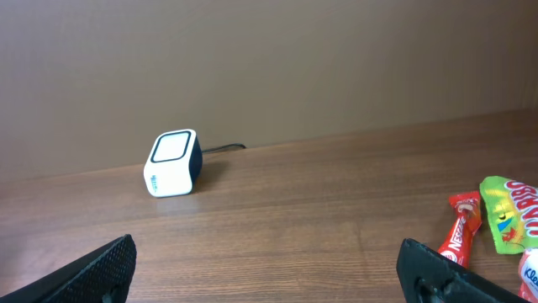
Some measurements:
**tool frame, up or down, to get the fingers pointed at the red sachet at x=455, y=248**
down

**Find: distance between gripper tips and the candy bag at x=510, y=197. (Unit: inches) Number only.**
14.6

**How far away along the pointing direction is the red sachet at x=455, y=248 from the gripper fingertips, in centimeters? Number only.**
14.2

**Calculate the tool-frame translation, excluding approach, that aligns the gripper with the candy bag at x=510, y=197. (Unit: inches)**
right: 11.5 and down: 4.5

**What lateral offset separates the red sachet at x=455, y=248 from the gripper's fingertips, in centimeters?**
right: 19.5

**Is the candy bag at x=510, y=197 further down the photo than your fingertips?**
no

